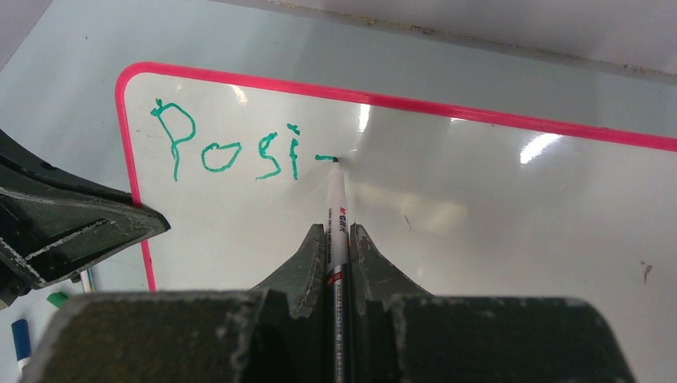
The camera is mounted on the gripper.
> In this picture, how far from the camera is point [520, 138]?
16.6 centimeters
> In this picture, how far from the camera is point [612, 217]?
17.2 centimeters
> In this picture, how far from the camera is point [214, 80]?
18.8 centimeters
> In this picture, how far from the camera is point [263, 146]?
19.8 centimeters
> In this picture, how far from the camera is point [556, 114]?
42.8 centimeters
